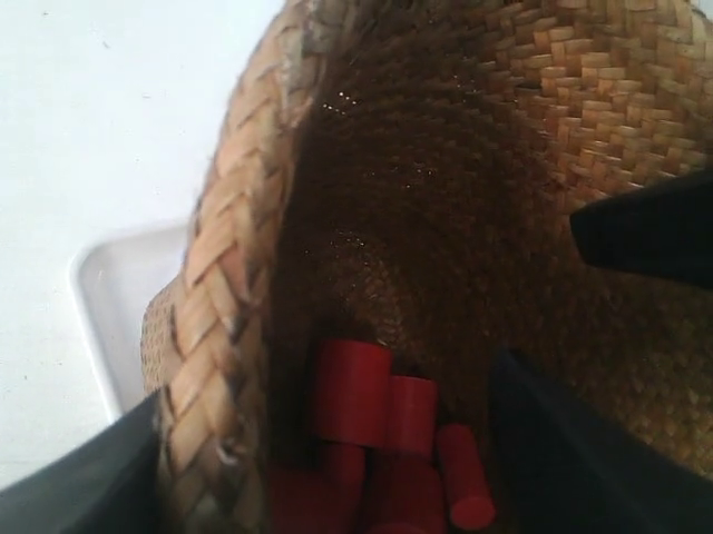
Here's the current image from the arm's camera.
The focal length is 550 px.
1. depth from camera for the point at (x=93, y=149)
37.6 cm
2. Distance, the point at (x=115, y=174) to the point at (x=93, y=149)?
2.3 cm
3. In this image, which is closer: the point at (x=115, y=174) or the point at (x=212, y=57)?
The point at (x=115, y=174)
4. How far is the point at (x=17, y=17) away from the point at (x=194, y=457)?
44.5 cm
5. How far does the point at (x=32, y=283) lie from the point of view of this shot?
31.9 cm
